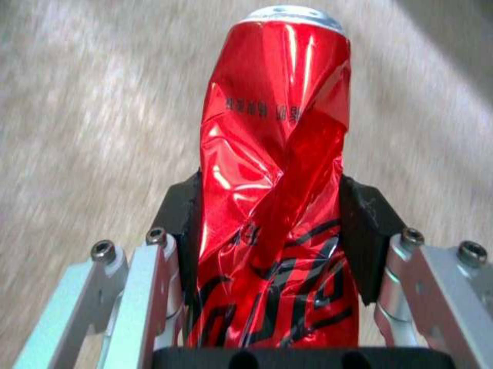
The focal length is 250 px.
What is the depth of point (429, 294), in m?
0.068
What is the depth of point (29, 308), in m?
0.160
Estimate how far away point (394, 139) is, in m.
0.260
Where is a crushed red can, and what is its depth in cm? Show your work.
Pixel: (275, 195)
Edge pixels: (201, 176), (341, 176)
Span in pixels = 341 − 201 = 140 px
Actual span ≈ 6.4 cm
Distance = focal length × actual span ÷ span in pixels = 250 × 6.4 ÷ 140 = 11.4 cm
